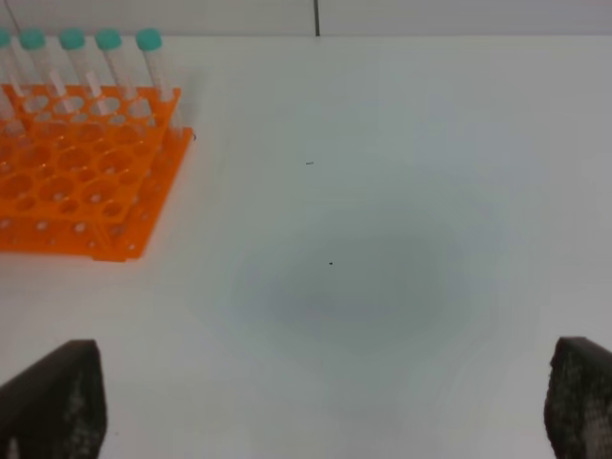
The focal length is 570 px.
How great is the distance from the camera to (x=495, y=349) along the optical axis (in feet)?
1.349

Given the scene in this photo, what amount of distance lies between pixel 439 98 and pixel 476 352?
291 mm

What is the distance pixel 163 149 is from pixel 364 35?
291 mm

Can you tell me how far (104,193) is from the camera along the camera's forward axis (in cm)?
46.7

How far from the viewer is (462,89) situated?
1.979ft

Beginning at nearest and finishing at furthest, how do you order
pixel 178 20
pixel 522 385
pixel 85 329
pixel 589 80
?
pixel 522 385 → pixel 85 329 → pixel 589 80 → pixel 178 20

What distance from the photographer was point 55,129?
0.517 m

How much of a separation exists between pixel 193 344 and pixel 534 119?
0.386 m

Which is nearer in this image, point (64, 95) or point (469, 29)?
point (64, 95)

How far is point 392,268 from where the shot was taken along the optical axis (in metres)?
0.462

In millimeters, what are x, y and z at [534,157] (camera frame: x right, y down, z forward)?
(211, -69, 532)

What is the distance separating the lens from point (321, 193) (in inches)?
20.51

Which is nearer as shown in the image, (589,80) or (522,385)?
(522,385)

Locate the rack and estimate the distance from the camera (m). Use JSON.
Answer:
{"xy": [82, 192], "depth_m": 0.462}

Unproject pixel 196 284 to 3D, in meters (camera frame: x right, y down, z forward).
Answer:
(-0.087, 0.042, 0.465)

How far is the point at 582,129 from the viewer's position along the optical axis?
55.1 centimetres

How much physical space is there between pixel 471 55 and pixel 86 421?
620 mm

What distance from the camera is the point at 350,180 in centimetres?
52.9
